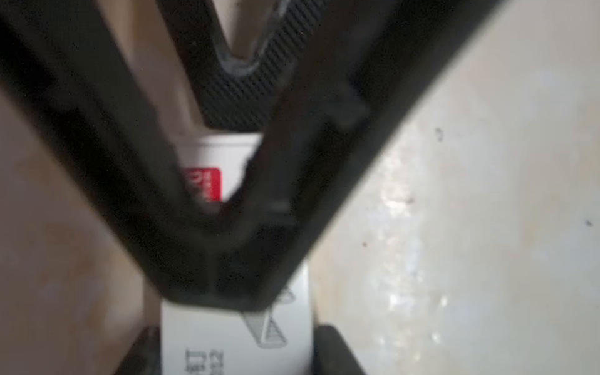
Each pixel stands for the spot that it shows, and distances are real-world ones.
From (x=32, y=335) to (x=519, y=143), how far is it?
0.124 m

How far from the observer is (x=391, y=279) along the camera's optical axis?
0.111m

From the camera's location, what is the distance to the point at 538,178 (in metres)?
0.115

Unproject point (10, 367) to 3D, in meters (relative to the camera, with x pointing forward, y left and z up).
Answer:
(0.098, 0.067, -0.039)

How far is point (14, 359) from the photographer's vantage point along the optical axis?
0.320 ft

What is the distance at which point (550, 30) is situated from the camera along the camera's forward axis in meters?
0.112

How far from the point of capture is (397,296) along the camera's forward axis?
112mm

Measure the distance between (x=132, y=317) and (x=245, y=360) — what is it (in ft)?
0.093

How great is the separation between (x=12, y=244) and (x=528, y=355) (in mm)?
125

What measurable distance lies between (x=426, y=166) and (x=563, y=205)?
3.5 centimetres

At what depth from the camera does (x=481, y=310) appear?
0.379 feet

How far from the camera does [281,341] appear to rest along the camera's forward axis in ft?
0.320

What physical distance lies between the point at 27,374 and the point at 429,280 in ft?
0.317

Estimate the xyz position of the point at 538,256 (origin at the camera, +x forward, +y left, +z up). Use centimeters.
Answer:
(11.7, -5.6, -1.4)

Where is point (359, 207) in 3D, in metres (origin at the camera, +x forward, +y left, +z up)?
(0.108, -0.013, -0.004)

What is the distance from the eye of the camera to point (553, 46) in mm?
112

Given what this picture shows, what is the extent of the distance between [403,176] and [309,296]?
35mm

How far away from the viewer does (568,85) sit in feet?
0.374
